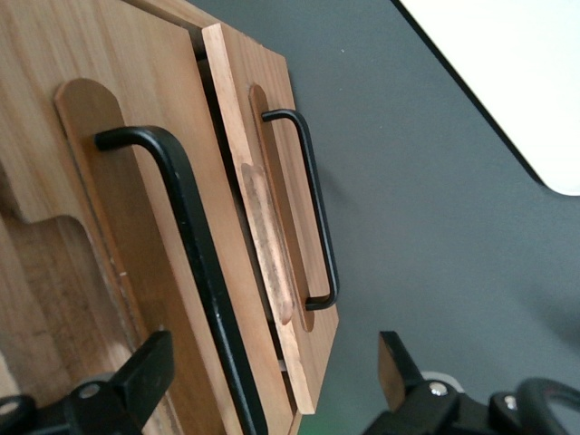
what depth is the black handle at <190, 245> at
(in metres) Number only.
0.135
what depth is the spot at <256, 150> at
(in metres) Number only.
0.253
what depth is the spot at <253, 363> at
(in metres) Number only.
0.239
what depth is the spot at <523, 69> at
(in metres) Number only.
0.320
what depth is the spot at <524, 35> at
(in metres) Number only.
0.312
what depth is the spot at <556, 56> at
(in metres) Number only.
0.311
